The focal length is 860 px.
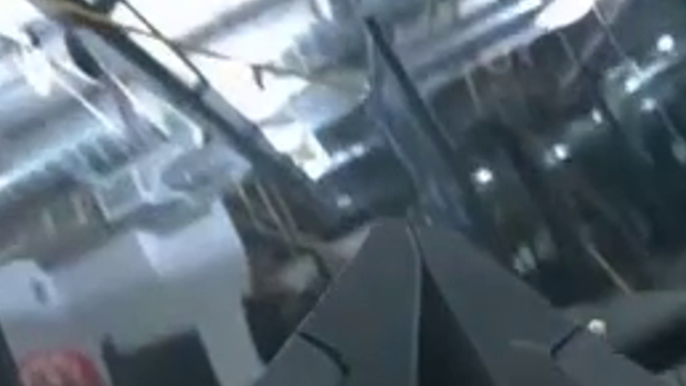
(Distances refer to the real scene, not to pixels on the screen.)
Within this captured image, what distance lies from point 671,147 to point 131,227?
10.599ft

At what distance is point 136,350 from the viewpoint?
505.3 centimetres

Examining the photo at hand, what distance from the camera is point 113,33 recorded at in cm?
283.9

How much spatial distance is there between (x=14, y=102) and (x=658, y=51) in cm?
382.1

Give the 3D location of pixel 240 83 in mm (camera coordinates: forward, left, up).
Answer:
(4749, 569, 610)

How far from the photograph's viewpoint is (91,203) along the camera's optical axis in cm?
515.9

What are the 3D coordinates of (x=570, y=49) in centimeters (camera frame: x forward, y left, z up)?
(526.5, -139.9, 88.9)

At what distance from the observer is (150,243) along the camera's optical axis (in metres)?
5.071

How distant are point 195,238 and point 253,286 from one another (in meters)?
0.447

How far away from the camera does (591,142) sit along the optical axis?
523.4 cm

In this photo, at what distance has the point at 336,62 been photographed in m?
4.967

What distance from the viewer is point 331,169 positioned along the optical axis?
4907 millimetres

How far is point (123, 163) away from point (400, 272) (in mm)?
5227

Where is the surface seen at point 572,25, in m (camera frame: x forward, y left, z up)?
(5.266, -1.420, 1.038)

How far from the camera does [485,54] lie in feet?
17.641

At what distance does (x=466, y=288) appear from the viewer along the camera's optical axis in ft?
0.280
